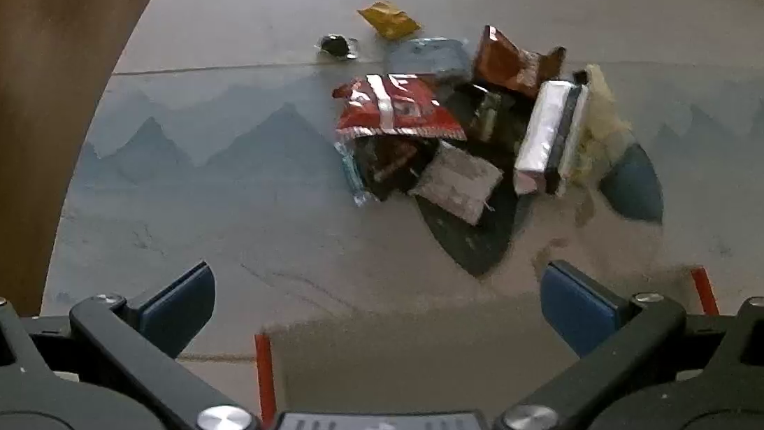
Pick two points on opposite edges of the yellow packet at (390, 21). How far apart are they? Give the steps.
Physical size ≈ 5.0 cm
Endpoints: (371, 4), (406, 35)
Size in pixels = √((406 - 371)² + (35 - 4)²) = 47 px
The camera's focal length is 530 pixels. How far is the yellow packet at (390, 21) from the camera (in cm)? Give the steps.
Depth = focal length × physical size / size in pixels = 530 × 5.0 / 47 = 56.4 cm
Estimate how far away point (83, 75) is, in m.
1.520
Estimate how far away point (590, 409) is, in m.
0.062
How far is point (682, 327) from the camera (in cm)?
8.5
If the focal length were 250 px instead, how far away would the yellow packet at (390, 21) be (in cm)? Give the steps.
Depth = focal length × physical size / size in pixels = 250 × 5.0 / 47 = 26.6 cm
